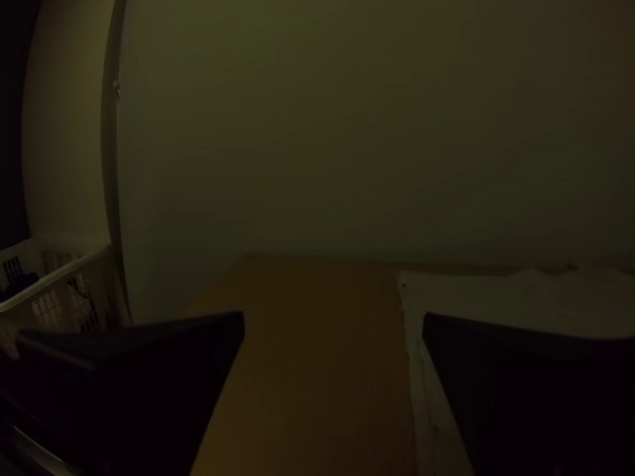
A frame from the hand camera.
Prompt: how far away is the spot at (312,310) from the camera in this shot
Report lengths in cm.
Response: 38.7 cm

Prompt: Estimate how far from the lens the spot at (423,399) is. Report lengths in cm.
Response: 22.9 cm

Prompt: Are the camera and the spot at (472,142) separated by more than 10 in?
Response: Yes

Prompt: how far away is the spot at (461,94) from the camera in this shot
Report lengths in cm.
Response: 48.3 cm

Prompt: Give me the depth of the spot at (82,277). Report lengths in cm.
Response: 62.0 cm

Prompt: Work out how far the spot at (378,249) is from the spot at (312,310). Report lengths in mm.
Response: 244 mm

